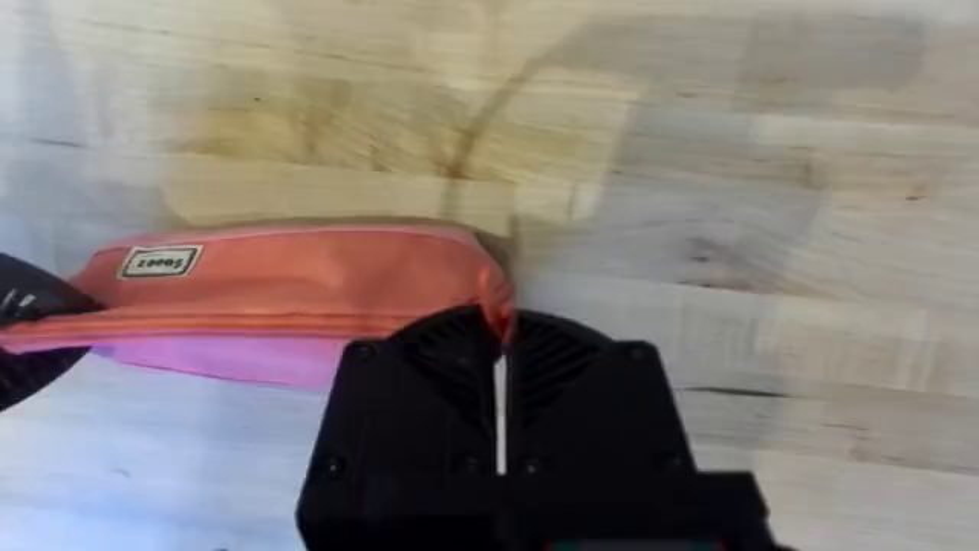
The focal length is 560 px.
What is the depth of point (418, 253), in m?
0.239
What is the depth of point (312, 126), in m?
0.298
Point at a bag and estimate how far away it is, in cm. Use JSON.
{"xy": [289, 283], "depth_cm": 23.6}
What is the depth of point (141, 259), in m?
0.274
